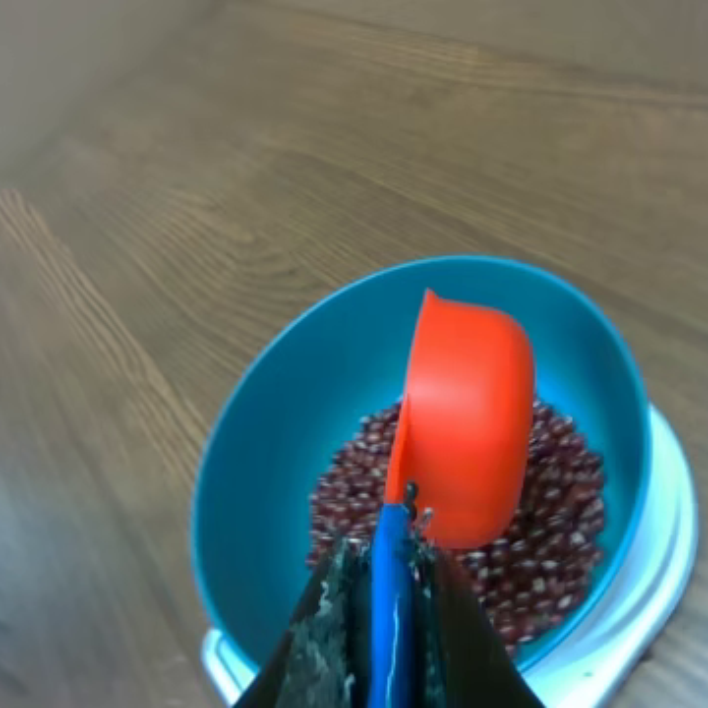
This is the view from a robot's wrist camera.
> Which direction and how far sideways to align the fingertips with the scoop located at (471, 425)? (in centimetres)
1.3 cm to the right
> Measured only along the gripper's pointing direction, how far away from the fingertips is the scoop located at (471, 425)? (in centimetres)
4.6 cm
